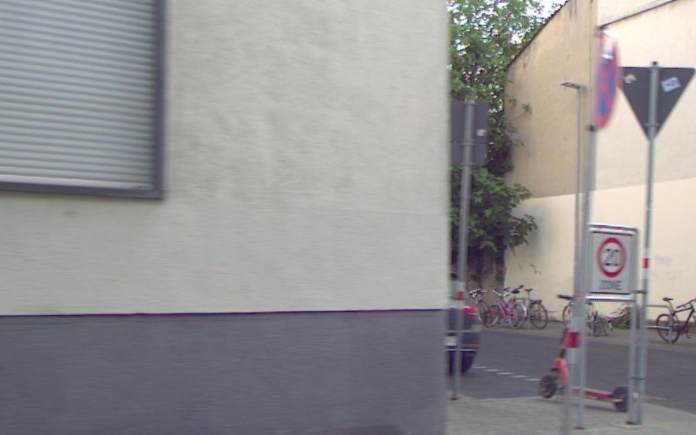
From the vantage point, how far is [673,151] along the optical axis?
19272 mm

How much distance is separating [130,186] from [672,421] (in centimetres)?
547

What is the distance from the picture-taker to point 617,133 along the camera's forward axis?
68.7 ft

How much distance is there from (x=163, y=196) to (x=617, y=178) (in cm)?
1705

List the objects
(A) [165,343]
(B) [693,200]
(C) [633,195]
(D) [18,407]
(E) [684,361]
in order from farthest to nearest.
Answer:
(C) [633,195], (B) [693,200], (E) [684,361], (A) [165,343], (D) [18,407]

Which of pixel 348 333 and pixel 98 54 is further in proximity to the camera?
pixel 348 333

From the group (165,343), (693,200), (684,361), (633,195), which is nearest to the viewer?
(165,343)

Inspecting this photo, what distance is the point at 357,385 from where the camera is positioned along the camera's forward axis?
657cm

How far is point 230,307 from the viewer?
6.17 meters

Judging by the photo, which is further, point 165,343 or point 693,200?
point 693,200

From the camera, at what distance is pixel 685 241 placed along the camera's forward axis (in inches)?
738

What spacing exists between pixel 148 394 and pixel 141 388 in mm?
60

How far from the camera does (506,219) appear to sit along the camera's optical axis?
23316 mm

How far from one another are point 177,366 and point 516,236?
19228 mm

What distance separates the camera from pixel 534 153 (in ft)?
78.5

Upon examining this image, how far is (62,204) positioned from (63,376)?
1125mm

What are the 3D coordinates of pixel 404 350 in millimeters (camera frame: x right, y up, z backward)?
(489, -1088, -6850)

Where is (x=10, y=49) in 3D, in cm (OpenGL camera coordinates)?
(-224, 106, -572)

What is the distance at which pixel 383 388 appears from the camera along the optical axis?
6669 mm

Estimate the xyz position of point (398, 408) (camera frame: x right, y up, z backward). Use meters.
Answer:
(0.43, -1.54, -6.73)

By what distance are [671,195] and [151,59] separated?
16.1 meters

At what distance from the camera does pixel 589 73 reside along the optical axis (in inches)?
197

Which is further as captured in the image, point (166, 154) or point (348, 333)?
point (348, 333)
